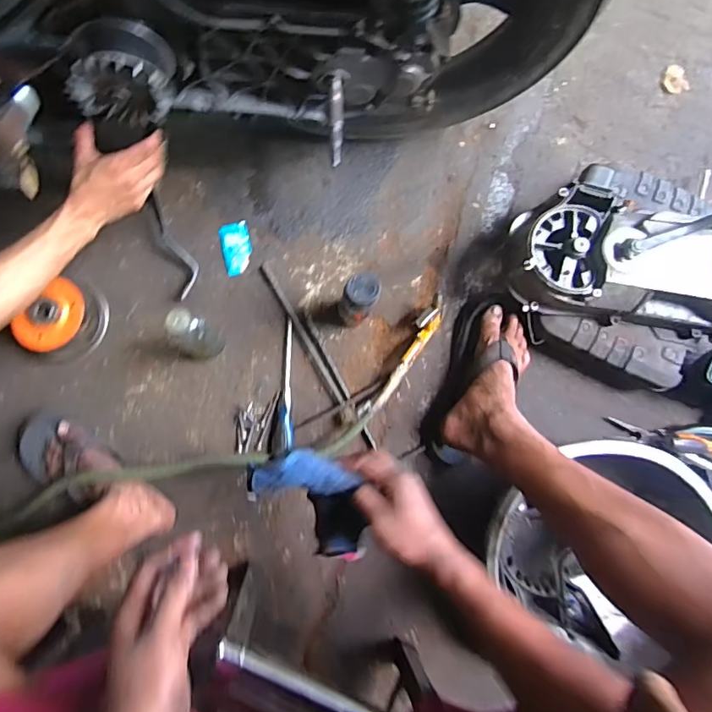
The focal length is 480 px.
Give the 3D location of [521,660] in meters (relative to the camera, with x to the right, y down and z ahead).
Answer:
(0.127, 0.240, 0.419)

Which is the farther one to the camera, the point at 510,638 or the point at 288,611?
the point at 288,611

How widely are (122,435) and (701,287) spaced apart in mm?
943

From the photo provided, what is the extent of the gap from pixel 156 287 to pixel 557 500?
0.68 metres

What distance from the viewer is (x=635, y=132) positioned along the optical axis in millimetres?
951

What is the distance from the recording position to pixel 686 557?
522mm

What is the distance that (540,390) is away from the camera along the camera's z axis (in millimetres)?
868

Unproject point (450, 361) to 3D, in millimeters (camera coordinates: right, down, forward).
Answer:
(153, 5, 848)

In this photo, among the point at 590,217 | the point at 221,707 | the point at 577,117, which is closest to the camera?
the point at 221,707

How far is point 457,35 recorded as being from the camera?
934mm

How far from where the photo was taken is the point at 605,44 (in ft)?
3.14

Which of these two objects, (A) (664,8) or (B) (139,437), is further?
(A) (664,8)

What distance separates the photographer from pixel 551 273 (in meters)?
0.75

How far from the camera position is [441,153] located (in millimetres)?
895

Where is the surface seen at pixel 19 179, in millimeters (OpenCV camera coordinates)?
(-430, -226, 554)

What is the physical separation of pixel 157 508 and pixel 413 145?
764mm

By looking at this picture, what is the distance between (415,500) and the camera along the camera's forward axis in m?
0.51

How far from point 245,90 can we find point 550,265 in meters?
0.51

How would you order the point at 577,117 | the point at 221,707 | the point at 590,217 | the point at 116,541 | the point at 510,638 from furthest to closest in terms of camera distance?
the point at 577,117
the point at 590,217
the point at 116,541
the point at 221,707
the point at 510,638

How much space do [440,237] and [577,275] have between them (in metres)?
0.23

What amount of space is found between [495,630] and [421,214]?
0.65 metres

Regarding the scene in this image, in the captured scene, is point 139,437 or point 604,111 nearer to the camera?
point 139,437

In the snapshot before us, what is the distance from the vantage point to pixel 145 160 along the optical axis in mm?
607
